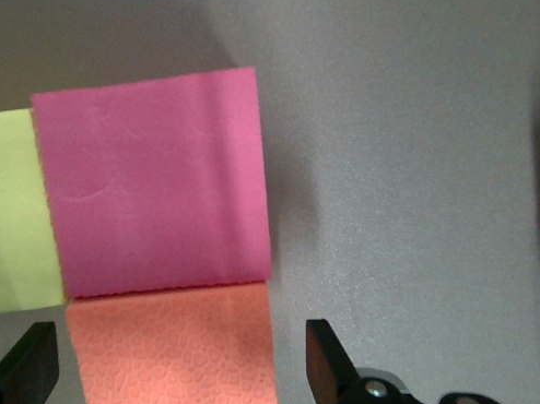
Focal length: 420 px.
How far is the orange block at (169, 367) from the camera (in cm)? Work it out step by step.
True span ~ 5.7 cm
Edges: (80, 376), (272, 357)
Span in the image = sqrt((272 - 80)**2 + (376 - 357)**2) = 193 px
Distance from the camera = focal length * true span / span in the image = 420 * 5.7 / 193 = 12.4 cm
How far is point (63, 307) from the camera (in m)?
0.187
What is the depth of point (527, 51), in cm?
16.2
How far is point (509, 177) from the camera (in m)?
0.171
